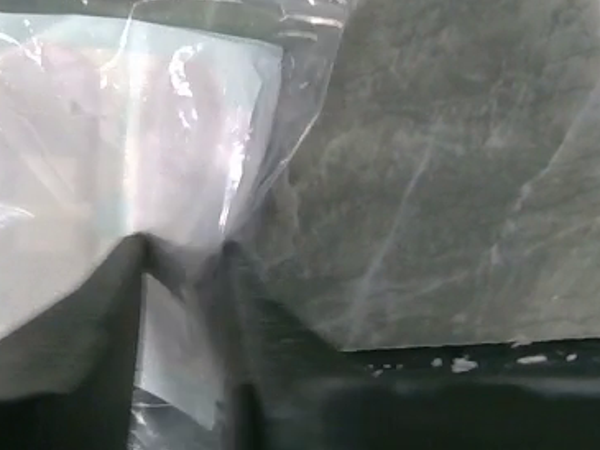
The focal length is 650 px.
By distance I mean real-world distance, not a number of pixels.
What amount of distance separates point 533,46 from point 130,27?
0.085 metres

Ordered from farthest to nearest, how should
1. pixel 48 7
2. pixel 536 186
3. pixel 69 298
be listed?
1. pixel 536 186
2. pixel 48 7
3. pixel 69 298

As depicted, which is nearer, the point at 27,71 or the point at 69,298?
the point at 69,298

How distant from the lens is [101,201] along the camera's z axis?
5.67 inches

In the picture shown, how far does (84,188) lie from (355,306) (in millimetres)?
71

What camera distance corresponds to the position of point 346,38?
0.136 meters

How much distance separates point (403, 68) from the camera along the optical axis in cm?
13.9

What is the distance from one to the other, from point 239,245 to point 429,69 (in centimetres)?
5.7

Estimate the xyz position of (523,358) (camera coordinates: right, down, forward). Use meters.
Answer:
(0.054, 0.032, 0.168)

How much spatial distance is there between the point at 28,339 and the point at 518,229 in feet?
0.367

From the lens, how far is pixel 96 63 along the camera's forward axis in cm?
13.2

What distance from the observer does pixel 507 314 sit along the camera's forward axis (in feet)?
0.537

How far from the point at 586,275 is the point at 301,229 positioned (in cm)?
6.7

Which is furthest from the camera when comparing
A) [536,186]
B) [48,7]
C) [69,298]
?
[536,186]

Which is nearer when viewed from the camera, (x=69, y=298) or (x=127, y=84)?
(x=69, y=298)

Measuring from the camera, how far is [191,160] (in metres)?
0.139

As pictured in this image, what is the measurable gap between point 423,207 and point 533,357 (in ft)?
0.160

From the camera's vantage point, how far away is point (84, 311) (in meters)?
0.102

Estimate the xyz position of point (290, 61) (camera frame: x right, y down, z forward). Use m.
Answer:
(-0.002, -0.035, 0.136)

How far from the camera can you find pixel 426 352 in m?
0.166

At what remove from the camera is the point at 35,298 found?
0.153 metres

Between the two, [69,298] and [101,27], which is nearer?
[69,298]

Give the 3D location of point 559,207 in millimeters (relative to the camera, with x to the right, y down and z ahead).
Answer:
(58, -4, 154)
